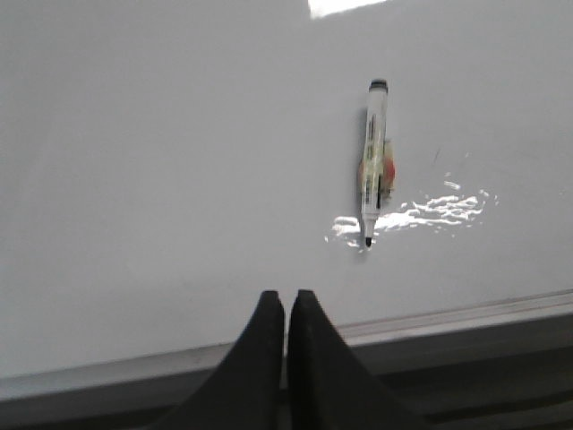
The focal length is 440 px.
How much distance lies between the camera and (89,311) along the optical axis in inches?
14.49

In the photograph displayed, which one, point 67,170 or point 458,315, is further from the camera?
point 67,170

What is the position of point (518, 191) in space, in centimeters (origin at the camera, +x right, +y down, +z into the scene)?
(18.9, -0.5, 36.4)

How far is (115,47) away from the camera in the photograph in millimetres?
401

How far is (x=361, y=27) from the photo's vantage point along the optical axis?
38.9cm

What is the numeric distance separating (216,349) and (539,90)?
0.343 meters

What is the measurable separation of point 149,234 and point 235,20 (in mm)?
204

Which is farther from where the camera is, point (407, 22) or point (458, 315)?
point (407, 22)

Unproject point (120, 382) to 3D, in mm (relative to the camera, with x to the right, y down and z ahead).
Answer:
(-134, 148, 357)

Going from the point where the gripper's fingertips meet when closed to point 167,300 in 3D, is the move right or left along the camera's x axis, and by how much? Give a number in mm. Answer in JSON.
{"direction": "left", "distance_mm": 98}

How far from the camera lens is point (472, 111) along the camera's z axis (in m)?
0.374

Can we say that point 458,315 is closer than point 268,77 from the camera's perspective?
Yes

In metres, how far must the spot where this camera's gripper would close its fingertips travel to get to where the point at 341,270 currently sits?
0.252

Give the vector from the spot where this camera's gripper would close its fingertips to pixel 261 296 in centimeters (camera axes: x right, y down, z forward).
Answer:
(-0.6, -0.7, 0.0)

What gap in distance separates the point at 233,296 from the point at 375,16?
0.887 ft

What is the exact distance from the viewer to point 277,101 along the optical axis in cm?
38.5

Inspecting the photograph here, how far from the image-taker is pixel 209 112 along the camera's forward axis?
1.269 ft

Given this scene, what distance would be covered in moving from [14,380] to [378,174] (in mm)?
338

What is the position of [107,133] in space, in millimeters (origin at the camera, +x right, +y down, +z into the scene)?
(-157, -55, 389)

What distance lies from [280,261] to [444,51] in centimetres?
22.8

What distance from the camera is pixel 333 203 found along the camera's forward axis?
1.214 ft

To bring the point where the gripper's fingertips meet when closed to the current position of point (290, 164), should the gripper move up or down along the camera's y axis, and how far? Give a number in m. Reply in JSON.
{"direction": "up", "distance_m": 0.061}

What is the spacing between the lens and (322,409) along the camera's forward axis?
0.217 ft

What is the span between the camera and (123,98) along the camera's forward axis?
1.289 ft

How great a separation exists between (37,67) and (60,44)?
3.0 centimetres
